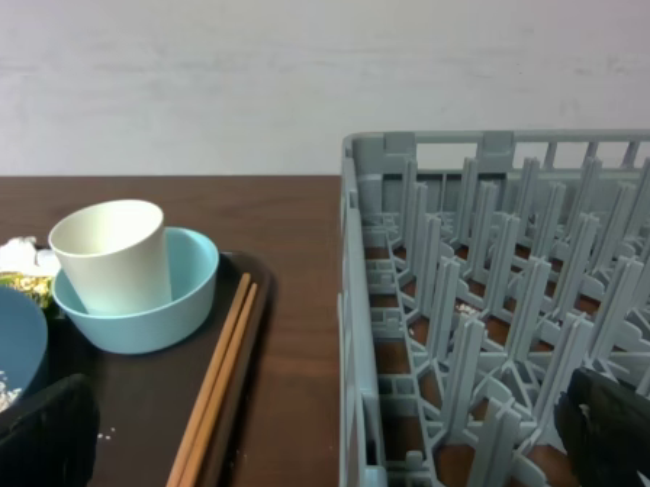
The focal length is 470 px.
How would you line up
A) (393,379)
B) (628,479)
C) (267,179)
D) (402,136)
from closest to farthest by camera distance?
1. (628,479)
2. (393,379)
3. (402,136)
4. (267,179)

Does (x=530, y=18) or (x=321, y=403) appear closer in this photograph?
(x=321, y=403)

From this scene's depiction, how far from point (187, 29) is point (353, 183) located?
32.8 cm

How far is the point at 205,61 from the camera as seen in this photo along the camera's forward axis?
0.556 metres

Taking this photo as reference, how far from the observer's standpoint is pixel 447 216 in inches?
19.03

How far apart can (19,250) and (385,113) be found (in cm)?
41.8

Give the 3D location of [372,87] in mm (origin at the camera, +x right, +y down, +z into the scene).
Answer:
(56, -187, 563)

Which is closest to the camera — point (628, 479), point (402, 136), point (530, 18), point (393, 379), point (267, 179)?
point (628, 479)

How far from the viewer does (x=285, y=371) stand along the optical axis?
0.326 m

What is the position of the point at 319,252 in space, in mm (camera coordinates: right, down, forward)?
(-5, 9, 460)

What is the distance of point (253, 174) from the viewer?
2.062 feet

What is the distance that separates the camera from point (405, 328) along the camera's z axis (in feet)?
1.099

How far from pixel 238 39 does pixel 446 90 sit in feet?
0.824

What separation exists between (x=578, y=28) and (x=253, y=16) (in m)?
0.363

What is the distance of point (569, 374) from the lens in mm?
247

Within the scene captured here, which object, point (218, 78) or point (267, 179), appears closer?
point (218, 78)

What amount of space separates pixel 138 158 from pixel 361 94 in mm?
306

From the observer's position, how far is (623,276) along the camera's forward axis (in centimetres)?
27.3

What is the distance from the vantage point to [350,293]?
23.6cm

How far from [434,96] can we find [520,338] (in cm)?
35.5

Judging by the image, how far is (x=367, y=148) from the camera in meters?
0.454

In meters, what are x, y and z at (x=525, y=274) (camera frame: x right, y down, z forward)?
(0.119, 0.019, 0.280)

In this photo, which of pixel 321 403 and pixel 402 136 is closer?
pixel 321 403
